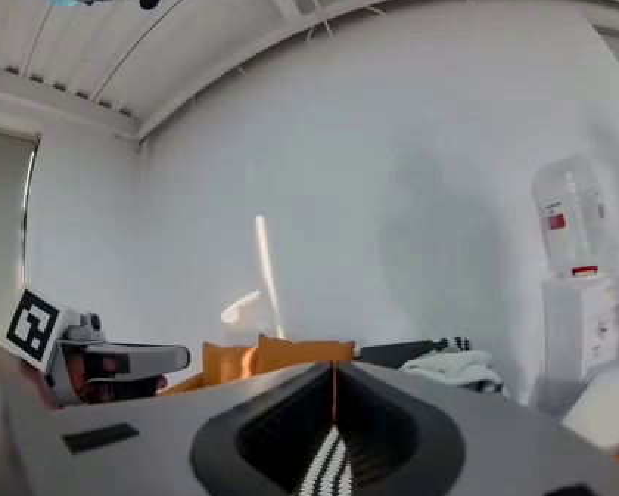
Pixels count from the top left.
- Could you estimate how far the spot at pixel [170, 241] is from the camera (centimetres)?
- 176.3 centimetres
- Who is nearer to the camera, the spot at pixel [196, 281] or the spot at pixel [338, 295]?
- The spot at pixel [338, 295]
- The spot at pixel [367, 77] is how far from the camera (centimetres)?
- 107.1 centimetres
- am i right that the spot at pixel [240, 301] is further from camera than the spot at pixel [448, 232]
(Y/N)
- Y
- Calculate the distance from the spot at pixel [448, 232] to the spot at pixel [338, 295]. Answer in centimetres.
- 62.1 centimetres
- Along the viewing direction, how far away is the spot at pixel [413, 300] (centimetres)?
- 95.1 centimetres
